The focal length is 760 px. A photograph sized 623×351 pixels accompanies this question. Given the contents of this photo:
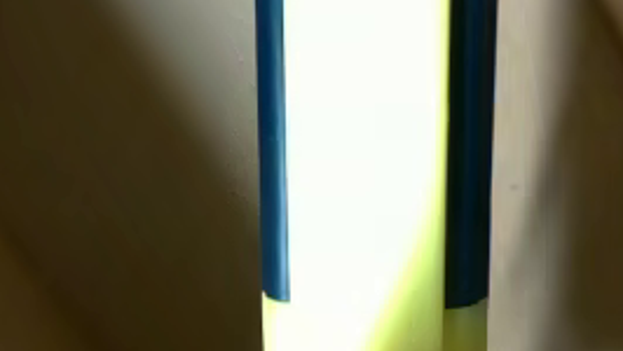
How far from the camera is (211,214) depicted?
16.1 centimetres

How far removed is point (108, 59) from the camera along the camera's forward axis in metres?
0.157

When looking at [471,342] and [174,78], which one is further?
[174,78]

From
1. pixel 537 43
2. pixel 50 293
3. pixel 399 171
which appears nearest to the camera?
pixel 399 171

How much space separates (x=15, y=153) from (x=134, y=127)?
0.086 ft

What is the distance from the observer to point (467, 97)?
66 millimetres

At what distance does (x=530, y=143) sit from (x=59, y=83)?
0.095 m

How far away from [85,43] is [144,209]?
0.114 ft

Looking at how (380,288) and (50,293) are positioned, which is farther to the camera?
(50,293)

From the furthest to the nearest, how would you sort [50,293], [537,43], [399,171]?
[50,293] → [537,43] → [399,171]

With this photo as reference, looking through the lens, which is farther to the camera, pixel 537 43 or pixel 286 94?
pixel 537 43

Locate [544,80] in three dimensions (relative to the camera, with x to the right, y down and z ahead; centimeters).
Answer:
(4.5, -1.8, 14.6)

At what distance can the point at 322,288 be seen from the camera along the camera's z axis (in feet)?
0.225

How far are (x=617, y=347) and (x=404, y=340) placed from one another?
0.106 m

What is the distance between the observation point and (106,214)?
0.164 metres

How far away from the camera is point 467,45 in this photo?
6.6cm

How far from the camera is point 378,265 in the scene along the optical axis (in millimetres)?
67

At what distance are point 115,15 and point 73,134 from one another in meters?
0.026

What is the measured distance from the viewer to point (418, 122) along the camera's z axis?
6.6 cm

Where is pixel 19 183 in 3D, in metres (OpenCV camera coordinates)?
(-0.061, 0.002, 0.165)

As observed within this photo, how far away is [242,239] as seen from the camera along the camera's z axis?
0.528 feet

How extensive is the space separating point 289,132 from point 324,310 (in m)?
0.016

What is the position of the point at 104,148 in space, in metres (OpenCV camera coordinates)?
(-0.042, -0.005, 0.161)
